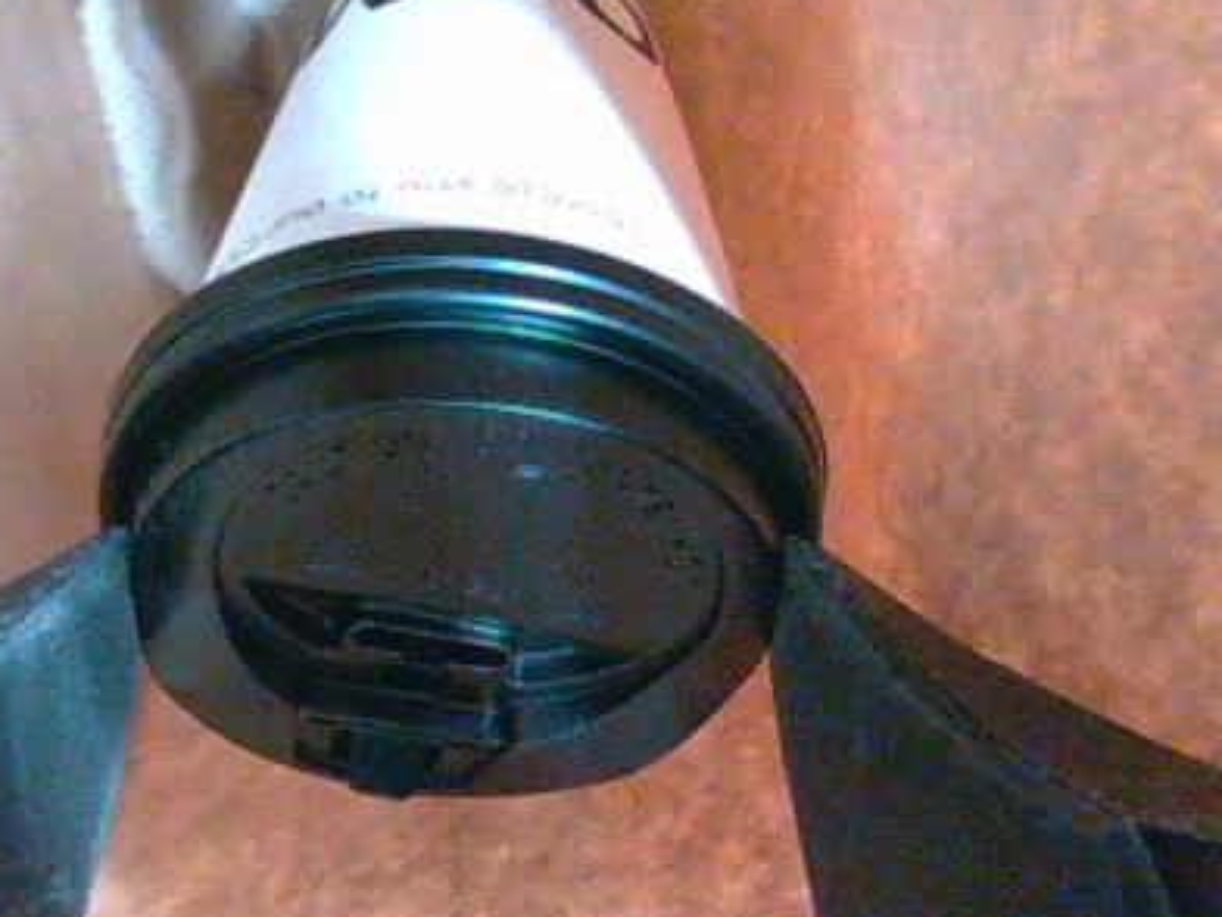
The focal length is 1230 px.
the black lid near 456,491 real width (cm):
8.1
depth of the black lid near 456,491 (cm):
12.7
